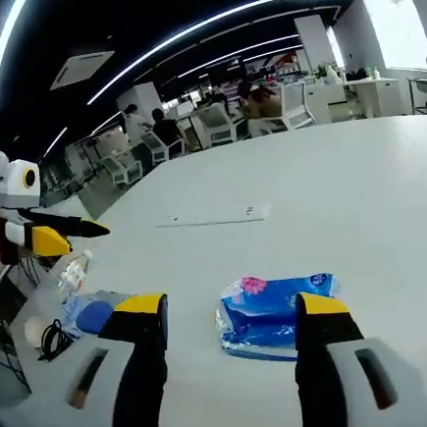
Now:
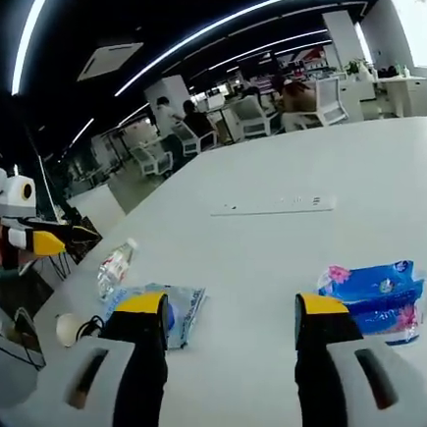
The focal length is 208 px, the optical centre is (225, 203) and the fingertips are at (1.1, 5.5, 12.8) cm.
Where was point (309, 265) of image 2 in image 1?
[232, 275]
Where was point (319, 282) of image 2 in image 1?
[225, 293]
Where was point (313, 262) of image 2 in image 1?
[236, 272]
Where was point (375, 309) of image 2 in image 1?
[282, 323]
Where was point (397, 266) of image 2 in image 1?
[313, 279]
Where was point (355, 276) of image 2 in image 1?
[271, 287]
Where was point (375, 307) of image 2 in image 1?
[281, 321]
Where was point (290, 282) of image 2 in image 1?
[211, 291]
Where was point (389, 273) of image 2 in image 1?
[303, 286]
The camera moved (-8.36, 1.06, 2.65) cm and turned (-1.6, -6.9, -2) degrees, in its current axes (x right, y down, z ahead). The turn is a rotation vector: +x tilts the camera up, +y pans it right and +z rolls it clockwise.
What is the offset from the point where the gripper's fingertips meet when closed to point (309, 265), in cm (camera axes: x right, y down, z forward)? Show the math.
Same point in image 1: (232, 275)
Lens distortion: too large to triangulate
Depth: about 28.0 cm
Right of the camera: about 12.4 cm
Down from the camera: about 9.2 cm
From the fingertips = (right, down, depth) - fingertips = (12.4, 9.2, 28.0) - (1.1, 5.5, 12.8) = (11.3, 3.7, 15.2) cm
Between the fingers? no
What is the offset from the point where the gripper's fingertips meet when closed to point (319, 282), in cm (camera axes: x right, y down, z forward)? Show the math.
Same point in image 1: (225, 293)
Lens distortion: too large to triangulate
Depth: about 21.4 cm
Right of the camera: about 11.0 cm
Down from the camera: about 9.3 cm
From the fingertips = (right, down, depth) - fingertips = (11.0, 9.3, 21.4) - (1.1, 5.5, 12.8) = (9.9, 3.8, 8.6) cm
Between the fingers? no
